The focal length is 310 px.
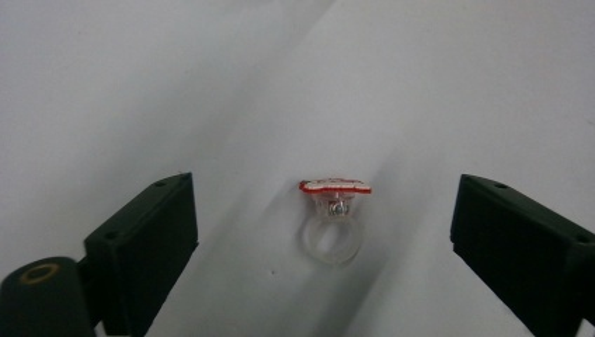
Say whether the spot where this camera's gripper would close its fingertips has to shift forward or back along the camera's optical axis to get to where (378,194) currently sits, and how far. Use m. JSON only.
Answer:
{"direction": "forward", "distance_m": 0.023}

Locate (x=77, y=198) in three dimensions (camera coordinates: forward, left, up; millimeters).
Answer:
(122, 89, -12)

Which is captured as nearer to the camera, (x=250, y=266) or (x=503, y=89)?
(x=250, y=266)

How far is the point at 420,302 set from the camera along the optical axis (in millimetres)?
126

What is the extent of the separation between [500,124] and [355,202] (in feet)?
0.290

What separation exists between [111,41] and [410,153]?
0.492ft

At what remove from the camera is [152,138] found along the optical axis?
132 millimetres

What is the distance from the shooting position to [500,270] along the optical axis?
0.245 feet

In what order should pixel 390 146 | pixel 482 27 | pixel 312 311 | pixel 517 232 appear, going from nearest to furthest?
pixel 517 232 < pixel 312 311 < pixel 390 146 < pixel 482 27

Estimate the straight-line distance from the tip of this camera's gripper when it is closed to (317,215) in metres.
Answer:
0.022

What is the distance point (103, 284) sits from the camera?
0.059 metres

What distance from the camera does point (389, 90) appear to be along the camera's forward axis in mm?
152

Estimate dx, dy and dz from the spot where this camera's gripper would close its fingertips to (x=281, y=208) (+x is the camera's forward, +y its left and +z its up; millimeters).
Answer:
(17, 17, -9)

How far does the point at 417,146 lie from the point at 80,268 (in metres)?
0.135

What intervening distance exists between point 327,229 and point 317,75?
7.4 cm

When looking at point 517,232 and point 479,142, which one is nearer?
point 517,232

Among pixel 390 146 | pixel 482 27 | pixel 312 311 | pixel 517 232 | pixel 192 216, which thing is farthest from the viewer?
pixel 482 27

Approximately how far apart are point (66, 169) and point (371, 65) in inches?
5.74

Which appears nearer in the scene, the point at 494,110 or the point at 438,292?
the point at 438,292

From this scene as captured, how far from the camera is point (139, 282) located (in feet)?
0.213

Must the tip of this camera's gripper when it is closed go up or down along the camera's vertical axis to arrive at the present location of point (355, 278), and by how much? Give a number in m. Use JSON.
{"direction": "down", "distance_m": 0.038}

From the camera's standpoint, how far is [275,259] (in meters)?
0.125

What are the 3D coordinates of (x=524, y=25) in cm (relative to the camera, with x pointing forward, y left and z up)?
(17.4, -13.0, 8.2)

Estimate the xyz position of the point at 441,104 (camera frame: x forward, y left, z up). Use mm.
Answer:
(153, -72, 32)

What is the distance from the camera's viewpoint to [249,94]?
5.61 inches

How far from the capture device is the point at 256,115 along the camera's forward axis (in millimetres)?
140

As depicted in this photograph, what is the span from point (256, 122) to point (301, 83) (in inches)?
1.18
